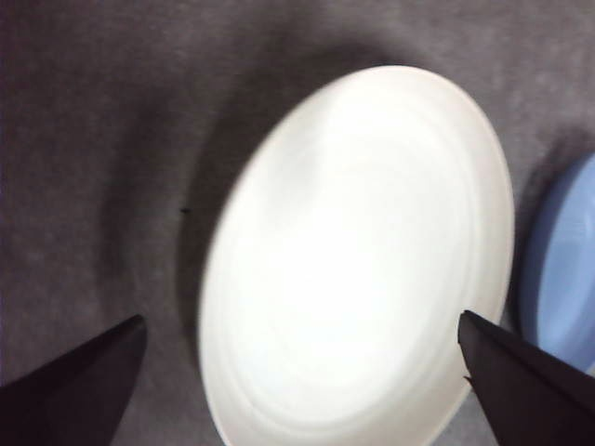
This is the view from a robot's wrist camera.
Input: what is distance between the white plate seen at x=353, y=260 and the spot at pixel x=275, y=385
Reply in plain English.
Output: Straight-line distance, the white plate seen at x=353, y=260 to the spot at pixel x=275, y=385: 7.2 cm.
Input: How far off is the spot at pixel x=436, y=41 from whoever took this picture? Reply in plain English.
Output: From where the picture was taken, the spot at pixel x=436, y=41 is about 23.4 cm away.
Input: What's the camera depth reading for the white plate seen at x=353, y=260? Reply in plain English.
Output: The white plate seen at x=353, y=260 lies at roughly 22.0 cm from the camera.
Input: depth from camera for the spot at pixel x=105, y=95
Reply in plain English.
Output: Along the camera's viewing axis, the spot at pixel x=105, y=95 is 14.3 cm out.
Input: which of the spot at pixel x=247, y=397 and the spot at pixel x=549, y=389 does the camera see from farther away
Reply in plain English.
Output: Of the pair the spot at pixel x=247, y=397 and the spot at pixel x=549, y=389, the one farther out is the spot at pixel x=247, y=397.
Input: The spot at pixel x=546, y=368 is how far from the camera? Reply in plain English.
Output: Along the camera's viewing axis, the spot at pixel x=546, y=368 is 8.8 cm out.
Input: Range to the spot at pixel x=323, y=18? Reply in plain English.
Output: In this image, the depth of the spot at pixel x=323, y=18 is roughly 18.9 cm.
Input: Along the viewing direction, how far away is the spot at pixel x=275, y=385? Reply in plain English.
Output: In camera coordinates, the spot at pixel x=275, y=385 has a depth of 19.8 cm.
